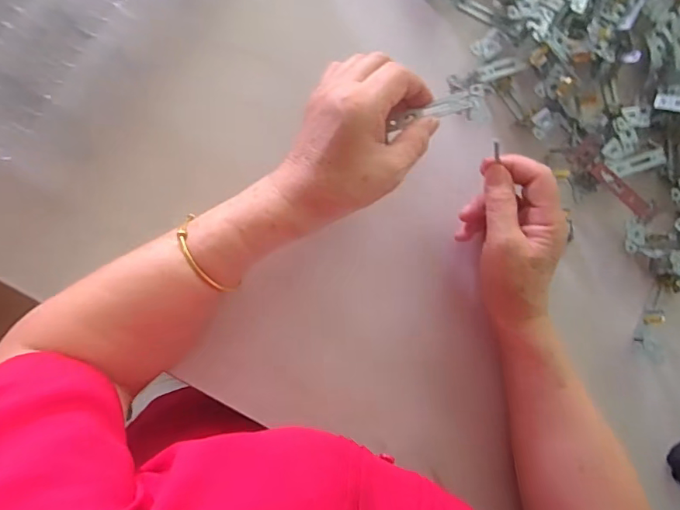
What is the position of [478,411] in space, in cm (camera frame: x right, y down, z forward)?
(12.7, 14.2, 41.2)

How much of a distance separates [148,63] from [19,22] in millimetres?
85

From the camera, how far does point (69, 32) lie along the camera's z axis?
1.253 ft

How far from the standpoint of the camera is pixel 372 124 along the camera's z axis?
1.068 ft

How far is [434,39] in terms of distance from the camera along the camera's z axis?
47.4cm

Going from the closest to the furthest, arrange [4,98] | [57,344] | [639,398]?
[57,344] → [4,98] → [639,398]

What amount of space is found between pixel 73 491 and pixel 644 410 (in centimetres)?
47.8

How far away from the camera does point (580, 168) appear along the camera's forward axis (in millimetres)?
457

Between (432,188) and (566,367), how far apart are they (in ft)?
0.63

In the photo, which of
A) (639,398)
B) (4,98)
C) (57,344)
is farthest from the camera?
(639,398)

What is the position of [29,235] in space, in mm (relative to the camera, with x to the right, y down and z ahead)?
(-254, -14, 411)

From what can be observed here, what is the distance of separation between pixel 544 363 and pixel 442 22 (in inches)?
13.00

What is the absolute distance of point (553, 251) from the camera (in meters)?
0.37

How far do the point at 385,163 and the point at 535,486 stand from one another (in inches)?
11.76

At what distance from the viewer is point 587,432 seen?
0.36 m

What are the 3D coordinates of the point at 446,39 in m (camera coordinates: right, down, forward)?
(0.104, -0.203, 0.467)

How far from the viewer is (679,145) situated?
46.3cm

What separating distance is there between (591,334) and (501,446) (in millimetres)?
149

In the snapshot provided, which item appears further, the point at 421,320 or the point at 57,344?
the point at 421,320

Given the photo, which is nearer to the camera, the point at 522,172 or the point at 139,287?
the point at 139,287

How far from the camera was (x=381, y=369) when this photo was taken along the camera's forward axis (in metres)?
0.45

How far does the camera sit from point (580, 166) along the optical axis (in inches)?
18.00

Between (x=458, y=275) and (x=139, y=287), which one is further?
(x=458, y=275)
